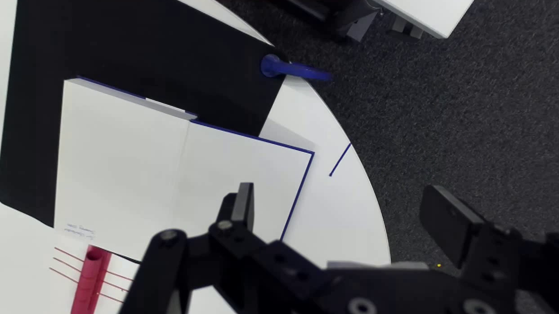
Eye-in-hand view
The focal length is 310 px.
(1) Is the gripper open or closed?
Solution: Open
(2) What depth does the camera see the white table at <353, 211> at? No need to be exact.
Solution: about 19 inches
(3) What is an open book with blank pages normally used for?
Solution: Writing or drawing in
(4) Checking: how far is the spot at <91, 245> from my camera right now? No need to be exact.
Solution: about 21 inches
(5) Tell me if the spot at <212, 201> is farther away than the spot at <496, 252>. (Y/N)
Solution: Y
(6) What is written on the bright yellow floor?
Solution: The floor isn't bright yellow; it is dark grey, and no writing is visible on it.
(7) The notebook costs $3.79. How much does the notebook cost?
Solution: $3.79
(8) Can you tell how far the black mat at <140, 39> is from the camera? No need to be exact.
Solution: about 16 inches
